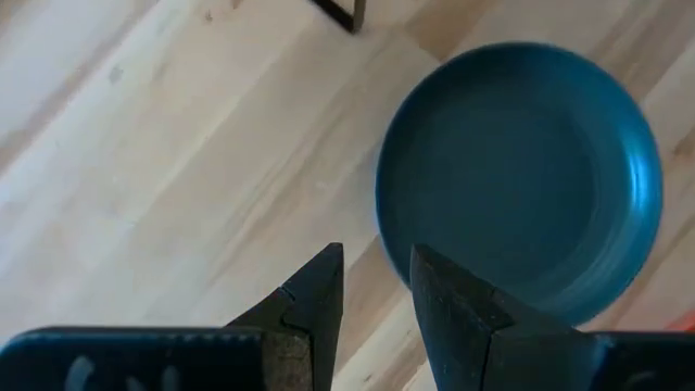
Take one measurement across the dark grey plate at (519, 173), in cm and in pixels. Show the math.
Physical span ≈ 19.6 cm
Edge pixels: (385, 141), (659, 208)
Span in pixels = √((659 − 385)² + (208 − 141)²) = 282 px
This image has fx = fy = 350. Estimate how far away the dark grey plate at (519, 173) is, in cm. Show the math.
Distance from the camera = focal length × physical span ÷ span in pixels = 350 × 19.6 ÷ 282 = 24.3 cm
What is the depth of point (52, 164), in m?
0.238
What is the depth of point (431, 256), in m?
0.093
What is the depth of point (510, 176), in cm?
25.4
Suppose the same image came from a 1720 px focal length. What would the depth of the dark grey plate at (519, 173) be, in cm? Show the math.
Distance from the camera = focal length × physical span ÷ span in pixels = 1720 × 19.6 ÷ 282 = 119.5 cm
